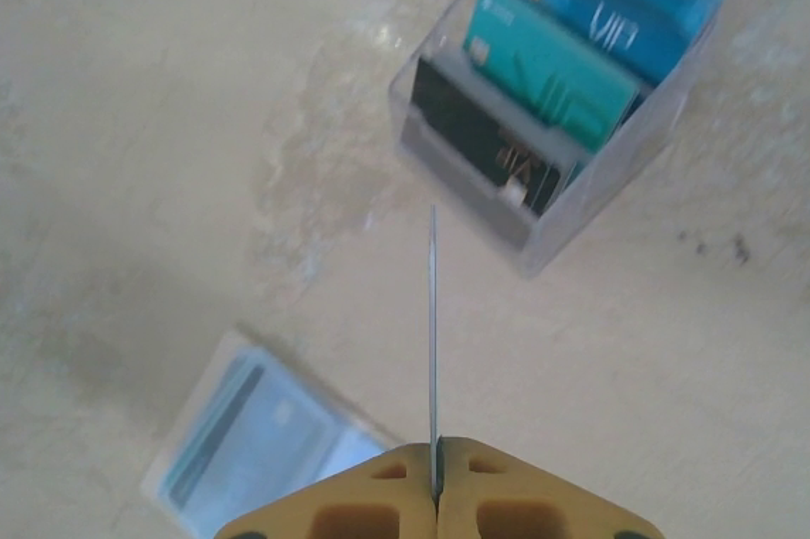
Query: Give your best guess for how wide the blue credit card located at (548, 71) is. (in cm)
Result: 3.5 centimeters
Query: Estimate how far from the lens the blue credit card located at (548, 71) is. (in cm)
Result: 23.6 centimeters
